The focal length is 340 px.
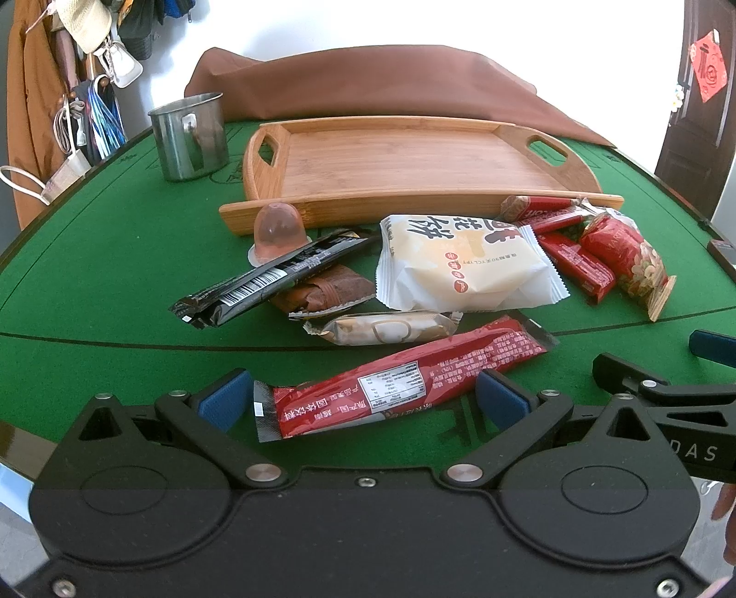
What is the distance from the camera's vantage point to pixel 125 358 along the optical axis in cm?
16.2

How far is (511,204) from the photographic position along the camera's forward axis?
243 mm

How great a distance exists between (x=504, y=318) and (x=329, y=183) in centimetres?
19.8

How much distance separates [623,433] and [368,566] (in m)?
0.08

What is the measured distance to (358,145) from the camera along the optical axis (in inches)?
15.00

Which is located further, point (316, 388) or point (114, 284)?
point (114, 284)

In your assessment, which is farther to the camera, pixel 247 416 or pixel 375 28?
pixel 375 28

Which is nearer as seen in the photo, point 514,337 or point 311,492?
point 311,492

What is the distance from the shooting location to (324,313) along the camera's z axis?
16.8 cm

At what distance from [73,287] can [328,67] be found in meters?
0.54

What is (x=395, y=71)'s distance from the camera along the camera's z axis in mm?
549

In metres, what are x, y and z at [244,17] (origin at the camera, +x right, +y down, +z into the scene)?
(-0.370, -0.831, 0.742)

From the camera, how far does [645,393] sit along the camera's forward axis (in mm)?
84

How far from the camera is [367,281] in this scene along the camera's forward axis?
7.39 inches

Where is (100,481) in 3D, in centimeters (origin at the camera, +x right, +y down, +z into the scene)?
(-5.3, 3.8, 4.5)

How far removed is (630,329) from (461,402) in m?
0.14

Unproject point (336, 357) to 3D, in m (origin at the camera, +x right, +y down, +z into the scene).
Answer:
(-0.015, 0.033, 0.168)

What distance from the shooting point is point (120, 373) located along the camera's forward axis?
153 mm

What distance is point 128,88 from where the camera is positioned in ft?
2.73

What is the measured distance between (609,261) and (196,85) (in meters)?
0.66

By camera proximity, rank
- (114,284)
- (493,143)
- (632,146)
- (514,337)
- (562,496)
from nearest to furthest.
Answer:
(562,496) → (514,337) → (114,284) → (493,143) → (632,146)

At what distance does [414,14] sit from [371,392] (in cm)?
107.2

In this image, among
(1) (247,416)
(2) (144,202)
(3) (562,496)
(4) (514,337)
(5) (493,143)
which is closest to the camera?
(3) (562,496)
